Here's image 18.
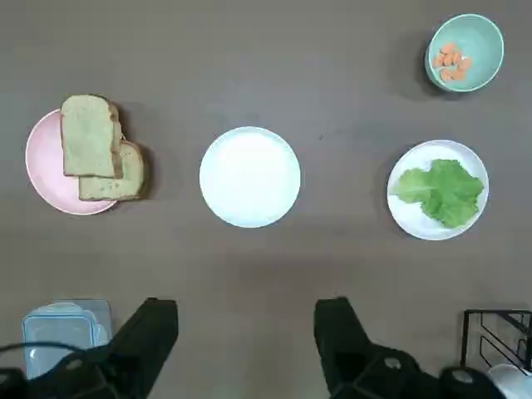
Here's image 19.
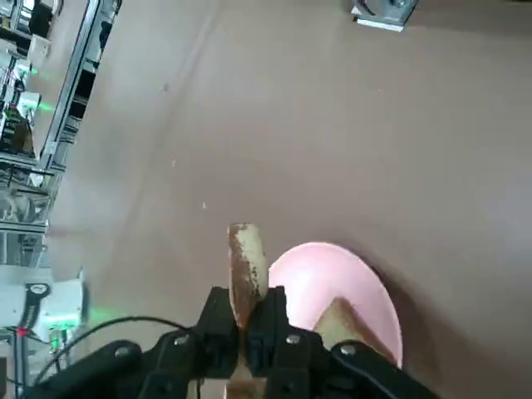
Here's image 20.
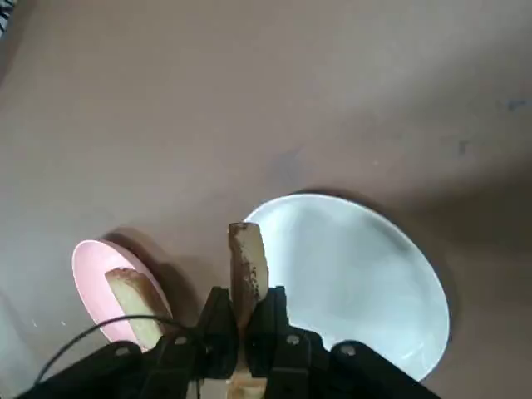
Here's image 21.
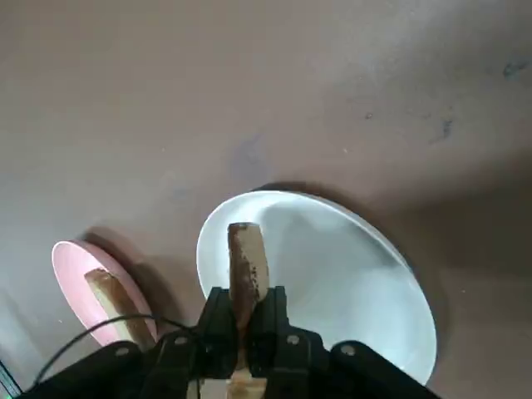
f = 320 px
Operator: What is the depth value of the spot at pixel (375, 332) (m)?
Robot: about 0.22 m
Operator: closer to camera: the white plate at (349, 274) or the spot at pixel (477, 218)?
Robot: the spot at pixel (477, 218)
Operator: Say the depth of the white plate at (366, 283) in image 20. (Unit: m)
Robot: about 0.26 m
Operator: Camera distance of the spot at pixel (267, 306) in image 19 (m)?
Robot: about 0.13 m
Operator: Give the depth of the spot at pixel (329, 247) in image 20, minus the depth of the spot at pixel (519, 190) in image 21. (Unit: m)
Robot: 0.11 m
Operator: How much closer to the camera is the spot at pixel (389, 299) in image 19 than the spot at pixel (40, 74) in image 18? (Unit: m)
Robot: 0.28 m
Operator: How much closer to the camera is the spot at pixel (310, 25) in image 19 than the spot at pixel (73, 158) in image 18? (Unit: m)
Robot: 0.08 m
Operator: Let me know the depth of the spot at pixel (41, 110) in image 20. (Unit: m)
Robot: about 0.43 m
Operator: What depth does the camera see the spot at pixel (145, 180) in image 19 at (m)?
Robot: about 0.83 m
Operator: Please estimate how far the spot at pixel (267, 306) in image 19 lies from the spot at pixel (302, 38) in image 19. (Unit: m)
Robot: about 0.48 m
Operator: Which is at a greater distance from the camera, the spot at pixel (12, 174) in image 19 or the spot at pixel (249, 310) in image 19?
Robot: the spot at pixel (12, 174) in image 19
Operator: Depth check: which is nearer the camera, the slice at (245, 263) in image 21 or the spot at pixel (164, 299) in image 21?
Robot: the slice at (245, 263) in image 21
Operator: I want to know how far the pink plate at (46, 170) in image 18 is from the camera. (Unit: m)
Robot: about 0.61 m
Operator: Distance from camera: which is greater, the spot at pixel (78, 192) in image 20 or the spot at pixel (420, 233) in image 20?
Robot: the spot at pixel (78, 192) in image 20
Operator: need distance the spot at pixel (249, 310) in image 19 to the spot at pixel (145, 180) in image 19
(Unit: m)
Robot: about 0.77 m
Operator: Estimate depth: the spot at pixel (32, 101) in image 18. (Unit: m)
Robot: about 0.60 m
